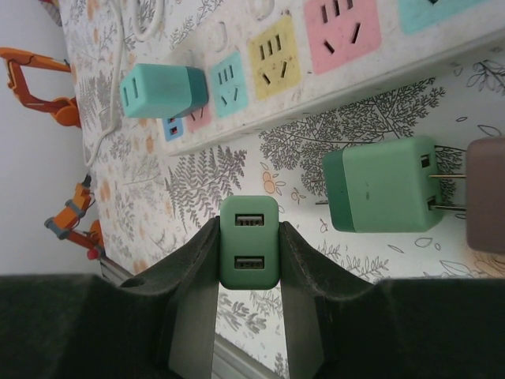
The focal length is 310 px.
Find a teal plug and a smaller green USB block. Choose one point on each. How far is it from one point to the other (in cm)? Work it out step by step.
Teal plug: pixel (156, 91), depth ≈ 18.8 cm
Smaller green USB block: pixel (249, 266), depth ≈ 13.1 cm
Offset in the image plane ≈ 10.9 cm
Depth offset = 18.8 - 13.1 = 5.7 cm
Straight-line distance = √(offset in the image plane² + depth offset²) = √(10.9² + 5.7²) = 12.3 cm
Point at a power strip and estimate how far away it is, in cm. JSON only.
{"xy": [281, 62], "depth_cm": 15.9}
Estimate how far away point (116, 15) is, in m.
0.374
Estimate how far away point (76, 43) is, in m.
0.545
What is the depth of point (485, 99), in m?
0.122
